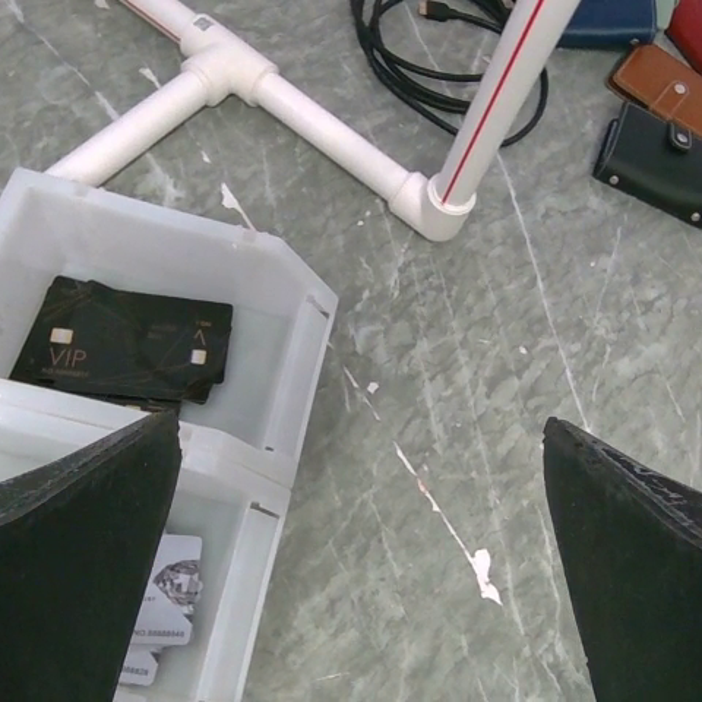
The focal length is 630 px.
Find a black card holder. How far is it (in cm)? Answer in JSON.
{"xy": [667, 167], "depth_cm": 49.7}
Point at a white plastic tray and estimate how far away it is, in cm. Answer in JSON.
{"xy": [69, 230], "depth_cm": 35.0}
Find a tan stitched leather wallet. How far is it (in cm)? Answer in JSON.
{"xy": [655, 81], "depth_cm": 54.0}
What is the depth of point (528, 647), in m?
0.37
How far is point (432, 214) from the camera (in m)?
0.42
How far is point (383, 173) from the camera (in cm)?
43.5
